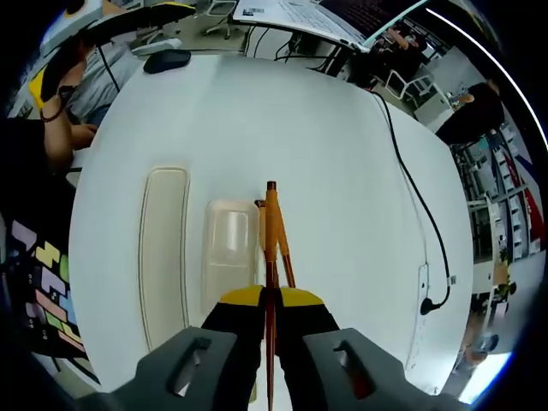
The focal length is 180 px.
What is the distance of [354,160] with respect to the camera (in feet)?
0.857

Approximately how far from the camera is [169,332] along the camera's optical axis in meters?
0.133

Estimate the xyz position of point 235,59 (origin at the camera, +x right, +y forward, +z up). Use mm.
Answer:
(-72, 273, 293)

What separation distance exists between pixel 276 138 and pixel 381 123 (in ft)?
0.912

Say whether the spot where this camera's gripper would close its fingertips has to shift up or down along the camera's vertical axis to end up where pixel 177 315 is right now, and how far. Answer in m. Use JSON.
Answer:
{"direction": "down", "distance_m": 0.059}

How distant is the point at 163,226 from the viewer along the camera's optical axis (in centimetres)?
16.6

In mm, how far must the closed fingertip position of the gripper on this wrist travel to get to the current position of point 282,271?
59

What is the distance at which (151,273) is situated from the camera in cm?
14.8

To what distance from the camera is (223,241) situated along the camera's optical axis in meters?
0.177

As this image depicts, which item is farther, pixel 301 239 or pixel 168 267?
pixel 301 239

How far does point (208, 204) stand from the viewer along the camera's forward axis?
186 millimetres

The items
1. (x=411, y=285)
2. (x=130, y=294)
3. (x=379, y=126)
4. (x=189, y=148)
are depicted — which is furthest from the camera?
(x=379, y=126)

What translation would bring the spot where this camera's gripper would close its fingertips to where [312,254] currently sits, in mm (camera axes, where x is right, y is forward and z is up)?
(36, 72, -2)

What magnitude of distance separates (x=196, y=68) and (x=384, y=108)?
0.453 meters

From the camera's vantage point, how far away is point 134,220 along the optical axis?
15.8 cm

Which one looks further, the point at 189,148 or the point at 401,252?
the point at 401,252

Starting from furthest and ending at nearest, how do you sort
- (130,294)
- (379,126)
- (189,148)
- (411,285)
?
(379,126) > (411,285) > (189,148) > (130,294)

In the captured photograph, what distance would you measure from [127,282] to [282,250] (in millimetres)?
180

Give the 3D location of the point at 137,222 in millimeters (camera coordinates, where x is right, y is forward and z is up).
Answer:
(-147, 158, -19)

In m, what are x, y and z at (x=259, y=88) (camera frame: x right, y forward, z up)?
(-0.021, 0.257, 0.194)

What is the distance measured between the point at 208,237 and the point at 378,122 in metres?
0.407

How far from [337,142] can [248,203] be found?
0.175m

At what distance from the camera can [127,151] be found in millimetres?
174

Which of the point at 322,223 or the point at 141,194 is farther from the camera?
the point at 322,223

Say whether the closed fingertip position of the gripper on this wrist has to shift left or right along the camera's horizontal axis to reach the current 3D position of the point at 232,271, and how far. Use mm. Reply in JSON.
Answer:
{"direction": "left", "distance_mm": 51}

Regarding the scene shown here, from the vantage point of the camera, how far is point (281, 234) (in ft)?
0.625
